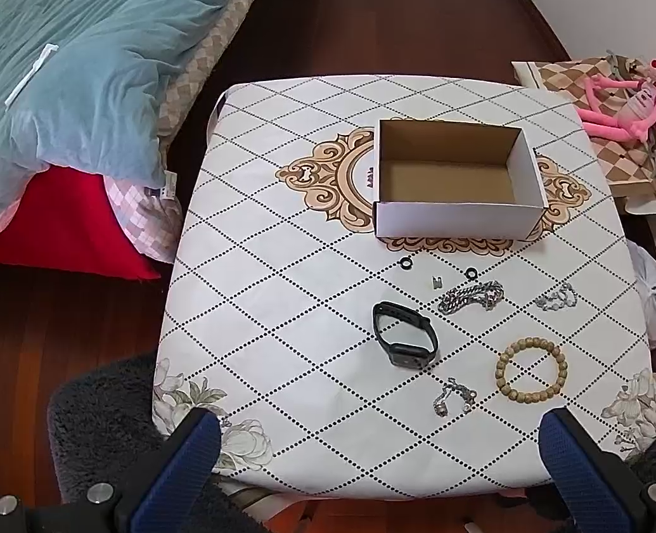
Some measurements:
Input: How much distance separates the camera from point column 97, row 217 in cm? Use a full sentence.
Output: Point column 97, row 217 has a depth from the camera of 60.3 centimeters.
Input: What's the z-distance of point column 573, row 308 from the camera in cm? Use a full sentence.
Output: The image puts point column 573, row 308 at a depth of 37.6 centimeters.
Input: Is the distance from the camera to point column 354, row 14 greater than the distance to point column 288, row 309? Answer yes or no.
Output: Yes
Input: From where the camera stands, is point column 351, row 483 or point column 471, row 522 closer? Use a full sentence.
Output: Of point column 471, row 522 and point column 351, row 483, the one nearer the lens is point column 351, row 483.
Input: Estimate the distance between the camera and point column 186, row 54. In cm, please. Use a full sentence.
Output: In camera coordinates, point column 186, row 54 has a depth of 63.4 centimeters.
